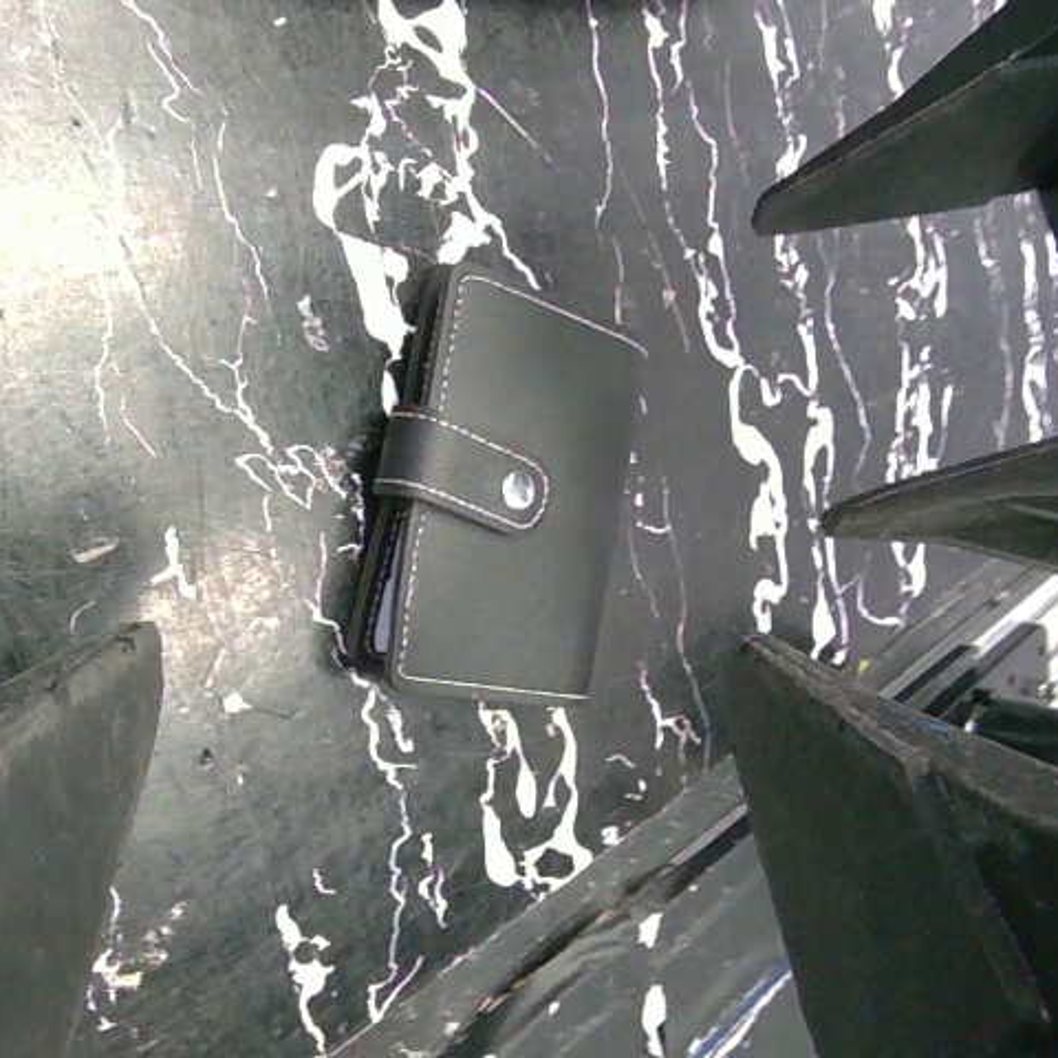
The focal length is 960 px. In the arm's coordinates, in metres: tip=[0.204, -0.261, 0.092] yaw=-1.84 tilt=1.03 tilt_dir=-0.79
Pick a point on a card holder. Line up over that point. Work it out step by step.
Card holder: pixel (474, 618)
Where the gripper would land: (212, 609)
Gap right in the picture ≈ 0.061 m
Gap up in the picture ≈ -0.005 m
Picture right, in the arm's axes = (cos(yaw), sin(yaw)) = (cos(-1.84), sin(-1.84)) = (-0.266, -0.964)
Picture up, in the arm's axes = (-sin(yaw), cos(yaw)) = (0.964, -0.266)
Move = gap right × picture right + gap up × picture up = 0.061 × (-0.266, -0.964) + (-0.005) × (0.964, -0.266) = (-0.021, -0.057) m
New position = tip + move = (0.204, -0.261) + (-0.021, -0.057) = (0.183, -0.318) m
Length of the move = √((-0.021)² + (-0.057)²) = 0.061 m
Lined up already (within 0.02 m)? 0.061 ≥ 0.02, so no
